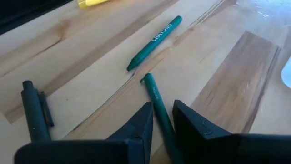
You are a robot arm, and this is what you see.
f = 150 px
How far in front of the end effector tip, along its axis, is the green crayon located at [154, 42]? 2.8cm.
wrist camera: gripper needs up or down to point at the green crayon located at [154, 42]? In the picture, up.
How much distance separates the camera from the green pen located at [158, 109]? I'd say 9.6cm.
